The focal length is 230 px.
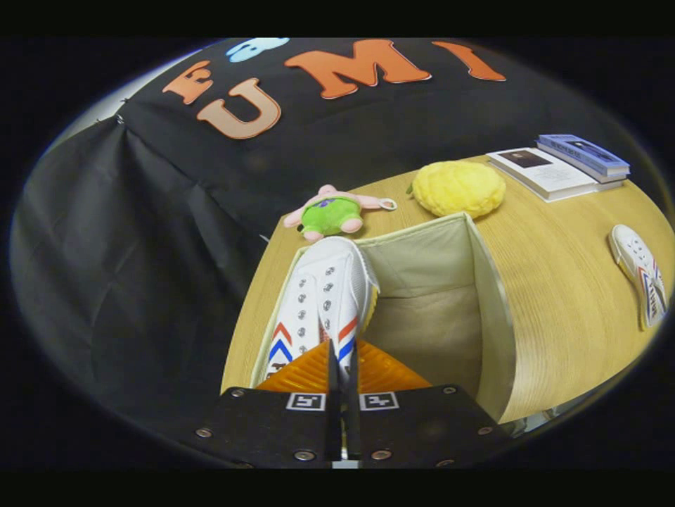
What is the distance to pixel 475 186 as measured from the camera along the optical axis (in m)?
0.29

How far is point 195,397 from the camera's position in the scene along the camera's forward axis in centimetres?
53.0

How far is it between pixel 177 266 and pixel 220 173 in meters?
0.45

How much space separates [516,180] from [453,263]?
0.36 meters

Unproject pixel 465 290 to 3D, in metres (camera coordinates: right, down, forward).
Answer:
(0.160, 0.051, 0.253)

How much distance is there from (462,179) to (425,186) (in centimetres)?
7.4

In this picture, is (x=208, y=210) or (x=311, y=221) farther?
(x=208, y=210)

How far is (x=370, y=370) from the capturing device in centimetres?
9.6

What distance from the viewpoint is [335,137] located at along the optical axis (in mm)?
648

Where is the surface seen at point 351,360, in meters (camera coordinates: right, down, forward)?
(0.007, 0.065, 0.111)

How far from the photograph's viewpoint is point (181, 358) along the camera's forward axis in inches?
23.47

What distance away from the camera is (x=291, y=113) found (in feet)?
1.92

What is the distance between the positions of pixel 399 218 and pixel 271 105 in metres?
0.58

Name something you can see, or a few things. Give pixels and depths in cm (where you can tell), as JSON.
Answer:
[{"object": "white sneaker", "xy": [323, 296]}, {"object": "yellow plush", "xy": [458, 187], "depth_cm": 30.7}, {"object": "open beige fabric storage box", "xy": [492, 303]}, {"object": "wooden table", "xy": [562, 253]}]

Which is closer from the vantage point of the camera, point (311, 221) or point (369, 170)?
point (311, 221)

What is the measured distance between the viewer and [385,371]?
94 millimetres

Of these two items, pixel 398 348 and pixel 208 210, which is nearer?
pixel 398 348

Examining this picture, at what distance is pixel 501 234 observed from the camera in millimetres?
305
